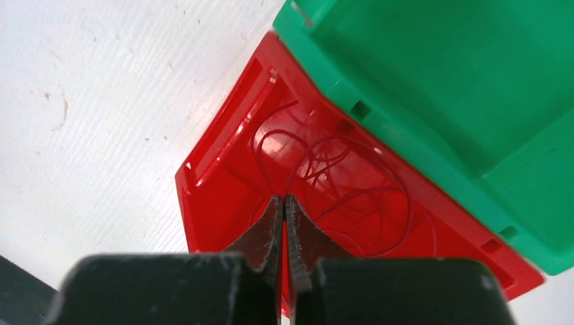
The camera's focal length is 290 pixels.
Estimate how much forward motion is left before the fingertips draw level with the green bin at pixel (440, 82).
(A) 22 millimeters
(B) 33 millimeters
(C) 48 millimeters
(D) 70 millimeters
(D)

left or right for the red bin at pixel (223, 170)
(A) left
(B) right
(A)

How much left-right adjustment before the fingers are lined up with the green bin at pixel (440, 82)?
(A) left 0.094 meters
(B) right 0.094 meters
(B)

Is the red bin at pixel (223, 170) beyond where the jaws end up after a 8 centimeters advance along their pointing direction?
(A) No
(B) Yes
(A)

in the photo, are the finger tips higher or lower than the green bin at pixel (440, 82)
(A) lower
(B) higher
(A)

